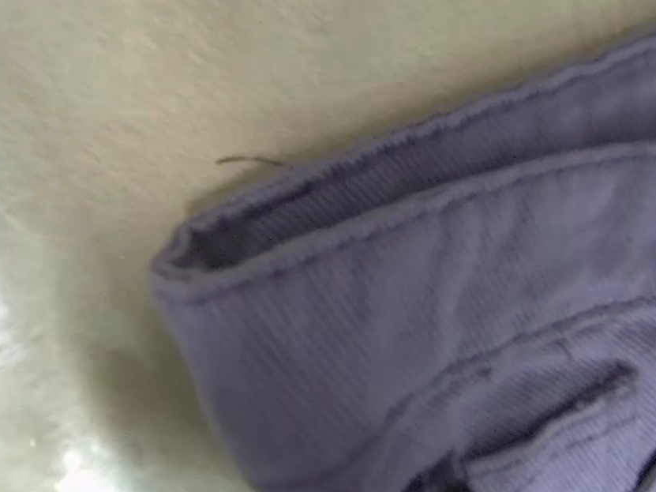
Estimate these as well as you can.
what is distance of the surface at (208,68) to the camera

3.2 inches

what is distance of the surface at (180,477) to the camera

3.9 inches

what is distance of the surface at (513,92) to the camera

3.8 inches

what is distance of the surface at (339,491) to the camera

3.5 inches

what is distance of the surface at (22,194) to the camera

3.2 inches

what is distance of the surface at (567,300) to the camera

4.2 inches

